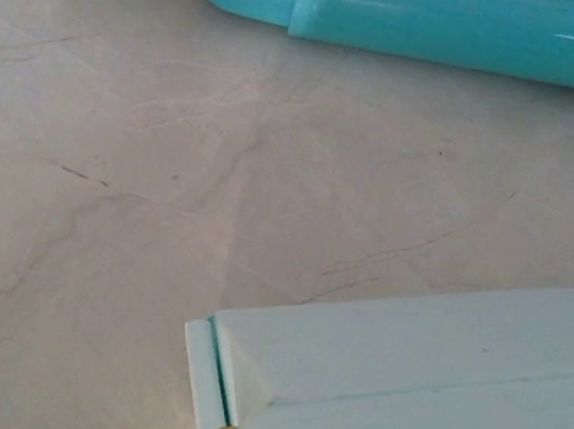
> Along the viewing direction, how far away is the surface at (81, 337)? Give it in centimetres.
17.3 centimetres.
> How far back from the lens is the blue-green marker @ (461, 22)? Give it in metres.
0.223 metres.
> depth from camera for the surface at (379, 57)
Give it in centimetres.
24.6 centimetres.
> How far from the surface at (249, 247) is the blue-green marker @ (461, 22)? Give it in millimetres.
118 millimetres.
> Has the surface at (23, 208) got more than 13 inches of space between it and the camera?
No.
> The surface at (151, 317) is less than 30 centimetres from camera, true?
Yes.
